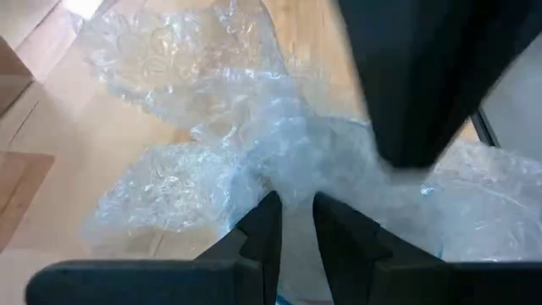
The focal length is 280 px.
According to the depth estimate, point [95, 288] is 4 cm from the camera.
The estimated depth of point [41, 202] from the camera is 19 cm.
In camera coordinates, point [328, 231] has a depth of 9 cm.
